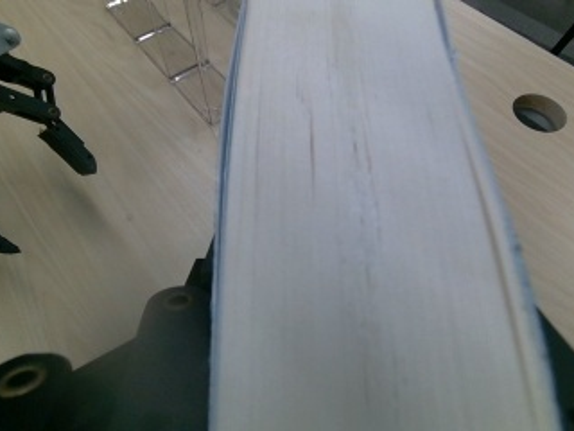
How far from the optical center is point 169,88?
0.387 m

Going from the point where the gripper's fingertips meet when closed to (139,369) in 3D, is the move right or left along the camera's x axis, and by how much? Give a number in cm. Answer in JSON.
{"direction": "left", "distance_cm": 3.0}

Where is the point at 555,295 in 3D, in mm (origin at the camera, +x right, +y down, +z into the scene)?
(197, 59, 287)

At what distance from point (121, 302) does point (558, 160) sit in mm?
385

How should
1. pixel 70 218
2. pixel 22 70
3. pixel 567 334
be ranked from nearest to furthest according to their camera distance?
pixel 22 70 → pixel 567 334 → pixel 70 218

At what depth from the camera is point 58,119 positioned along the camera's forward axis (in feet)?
0.865

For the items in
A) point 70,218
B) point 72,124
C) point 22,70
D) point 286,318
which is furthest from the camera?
point 72,124

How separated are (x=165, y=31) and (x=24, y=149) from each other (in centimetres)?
19.6

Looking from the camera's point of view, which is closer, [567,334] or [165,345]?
[165,345]

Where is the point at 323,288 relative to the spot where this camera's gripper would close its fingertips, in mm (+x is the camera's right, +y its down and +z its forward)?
(-1, 3, -48)

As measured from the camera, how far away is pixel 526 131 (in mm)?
363

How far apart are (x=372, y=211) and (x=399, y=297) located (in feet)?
0.052

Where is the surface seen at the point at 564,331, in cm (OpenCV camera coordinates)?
(19.4, 8.1, 27.4)

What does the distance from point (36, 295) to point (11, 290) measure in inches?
0.81

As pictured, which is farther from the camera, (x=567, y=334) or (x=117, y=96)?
(x=117, y=96)

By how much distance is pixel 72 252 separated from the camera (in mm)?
300

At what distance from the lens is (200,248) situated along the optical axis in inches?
11.92

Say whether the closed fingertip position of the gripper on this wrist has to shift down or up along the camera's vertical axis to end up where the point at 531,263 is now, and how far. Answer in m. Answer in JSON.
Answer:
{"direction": "down", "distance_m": 0.028}

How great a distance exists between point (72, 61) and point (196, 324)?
1.424 feet

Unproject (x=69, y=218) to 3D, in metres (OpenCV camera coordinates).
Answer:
(-0.179, 0.002, 0.315)

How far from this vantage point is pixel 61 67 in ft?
1.315

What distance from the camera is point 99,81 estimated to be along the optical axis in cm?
39.2

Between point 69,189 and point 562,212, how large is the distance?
41.3 cm

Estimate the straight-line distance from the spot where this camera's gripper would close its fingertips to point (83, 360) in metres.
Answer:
0.228

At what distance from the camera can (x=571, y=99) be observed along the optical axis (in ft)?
1.258

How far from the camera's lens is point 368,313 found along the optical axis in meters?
0.062

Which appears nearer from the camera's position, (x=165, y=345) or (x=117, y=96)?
(x=165, y=345)
